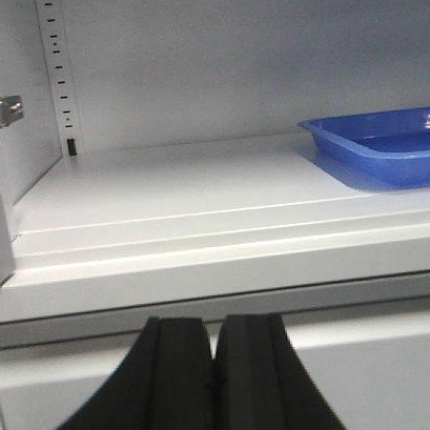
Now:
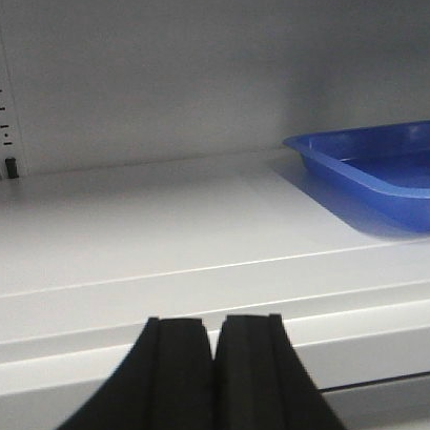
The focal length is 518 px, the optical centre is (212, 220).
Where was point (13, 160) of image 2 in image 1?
[73, 140]
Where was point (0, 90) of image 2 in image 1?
[64, 82]
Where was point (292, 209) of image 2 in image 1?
[301, 174]
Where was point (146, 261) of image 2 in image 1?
[187, 206]
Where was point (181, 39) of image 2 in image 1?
[214, 38]
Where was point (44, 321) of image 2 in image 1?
[119, 238]
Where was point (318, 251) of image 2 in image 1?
[316, 200]
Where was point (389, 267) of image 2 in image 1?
[366, 208]
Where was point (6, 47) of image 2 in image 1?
[70, 46]
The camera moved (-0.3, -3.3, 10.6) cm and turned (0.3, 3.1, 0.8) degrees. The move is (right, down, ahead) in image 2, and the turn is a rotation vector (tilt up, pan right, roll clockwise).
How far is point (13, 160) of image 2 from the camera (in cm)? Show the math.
Match in image 1: (73, 140)
Lens distortion: small
Without the rotation = (73, 140) rotated by (-0.3, -3.1, -0.8) degrees = (41, 144)
Disparity in x = 41 - 13 = 28 px
Pixels from centre = 41 - 212 = -171 px
Depth = (focal length * move right - pixels from centre * move ahead) / disparity = (518 * (-0.3) - (-171) * 10.6) / 28 = (-155.4 - (-1812.6)) / 28 = 1657.2 / 28 = 59.2 cm
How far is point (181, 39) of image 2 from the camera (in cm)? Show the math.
Match in image 1: (214, 38)
Lens distortion: small
Without the rotation = (214, 38) rotated by (-0.3, -3.1, -0.8) degrees = (183, 41)
Disparity in x = 183 - 181 = 2 px, too small to triangulate
Depth by eye ≈ 60.3 cm
